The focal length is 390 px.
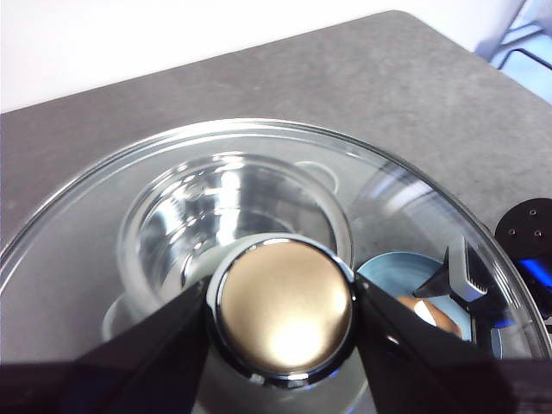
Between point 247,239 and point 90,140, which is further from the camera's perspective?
point 90,140

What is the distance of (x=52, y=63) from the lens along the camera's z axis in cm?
66.6

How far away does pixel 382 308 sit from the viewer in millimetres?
104

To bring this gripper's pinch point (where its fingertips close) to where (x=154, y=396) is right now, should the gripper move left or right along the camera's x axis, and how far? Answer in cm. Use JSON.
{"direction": "left", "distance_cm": 2.8}

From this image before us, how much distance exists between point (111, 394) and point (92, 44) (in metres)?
0.754

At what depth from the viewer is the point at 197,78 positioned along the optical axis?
80.3 cm

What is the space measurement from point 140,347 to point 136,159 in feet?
0.410

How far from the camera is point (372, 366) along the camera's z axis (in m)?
0.113

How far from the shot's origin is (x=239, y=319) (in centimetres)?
10.3

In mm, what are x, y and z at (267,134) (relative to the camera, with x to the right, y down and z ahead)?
(-8, -38, 207)

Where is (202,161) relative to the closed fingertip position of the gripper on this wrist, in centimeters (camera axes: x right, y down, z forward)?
(-4.2, -5.1, 7.1)

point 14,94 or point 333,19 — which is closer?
point 14,94

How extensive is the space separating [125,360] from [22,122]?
0.736 metres

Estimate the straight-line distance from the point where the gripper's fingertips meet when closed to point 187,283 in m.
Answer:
0.101

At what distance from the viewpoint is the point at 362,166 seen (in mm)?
218

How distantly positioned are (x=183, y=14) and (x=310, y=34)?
0.355 metres

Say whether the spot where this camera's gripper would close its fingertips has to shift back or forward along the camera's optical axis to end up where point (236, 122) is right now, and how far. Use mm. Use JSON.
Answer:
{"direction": "forward", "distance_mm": 67}

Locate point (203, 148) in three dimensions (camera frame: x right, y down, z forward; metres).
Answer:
(-0.041, -0.030, 0.201)

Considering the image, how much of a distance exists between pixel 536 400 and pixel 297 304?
62 millimetres

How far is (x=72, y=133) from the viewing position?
662 millimetres

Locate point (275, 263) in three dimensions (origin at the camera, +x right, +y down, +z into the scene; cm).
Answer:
(-0.2, 1.6, 11.2)

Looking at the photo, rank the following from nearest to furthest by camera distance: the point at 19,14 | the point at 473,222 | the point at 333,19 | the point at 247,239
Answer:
the point at 247,239, the point at 473,222, the point at 19,14, the point at 333,19

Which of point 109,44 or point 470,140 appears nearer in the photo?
point 109,44

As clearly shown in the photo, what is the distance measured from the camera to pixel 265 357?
99mm

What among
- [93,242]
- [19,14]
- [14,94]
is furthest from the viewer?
[14,94]

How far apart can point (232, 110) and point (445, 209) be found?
60.6 cm

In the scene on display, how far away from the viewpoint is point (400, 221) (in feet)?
2.008
